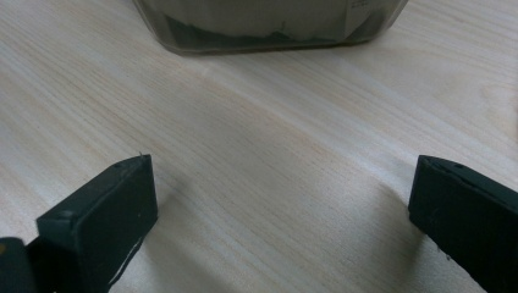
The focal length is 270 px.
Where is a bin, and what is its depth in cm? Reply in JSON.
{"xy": [263, 23], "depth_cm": 11.4}
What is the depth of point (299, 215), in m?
0.096
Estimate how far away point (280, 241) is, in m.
0.092
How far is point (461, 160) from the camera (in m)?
0.106
